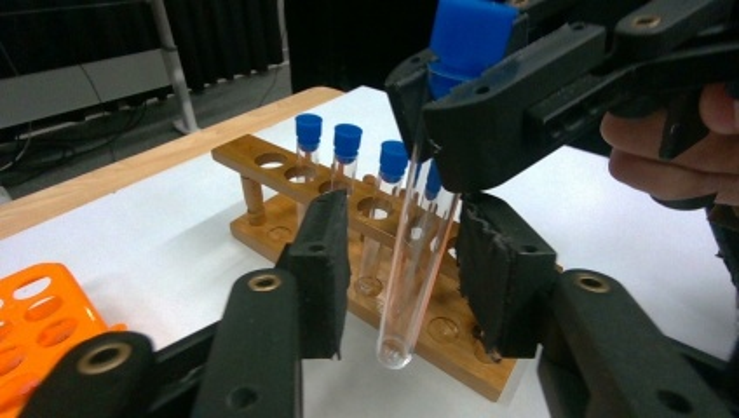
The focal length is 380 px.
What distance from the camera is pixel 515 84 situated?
0.242 ft

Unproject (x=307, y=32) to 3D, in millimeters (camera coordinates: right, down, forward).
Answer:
(-231, -666, 1412)

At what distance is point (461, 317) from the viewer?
9.84 inches

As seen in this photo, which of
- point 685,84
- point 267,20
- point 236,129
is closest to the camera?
point 685,84

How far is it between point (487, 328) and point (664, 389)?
39mm

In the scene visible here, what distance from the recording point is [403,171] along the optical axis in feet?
0.677

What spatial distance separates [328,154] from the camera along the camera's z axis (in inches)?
17.47

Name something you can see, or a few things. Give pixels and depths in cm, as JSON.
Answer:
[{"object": "wooden rack", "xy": [454, 357], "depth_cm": 22.7}]

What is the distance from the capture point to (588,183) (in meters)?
0.411

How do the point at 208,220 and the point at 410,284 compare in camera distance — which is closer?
the point at 410,284

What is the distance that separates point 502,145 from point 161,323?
0.262 meters

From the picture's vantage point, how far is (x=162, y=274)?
292 mm

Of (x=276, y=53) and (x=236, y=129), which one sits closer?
(x=236, y=129)

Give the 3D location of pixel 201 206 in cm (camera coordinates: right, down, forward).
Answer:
(-16.0, -0.3, 36.0)

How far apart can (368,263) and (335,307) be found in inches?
8.05

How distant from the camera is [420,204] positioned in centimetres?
10.0

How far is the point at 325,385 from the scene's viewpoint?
0.226m

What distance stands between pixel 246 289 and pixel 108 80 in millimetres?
1808
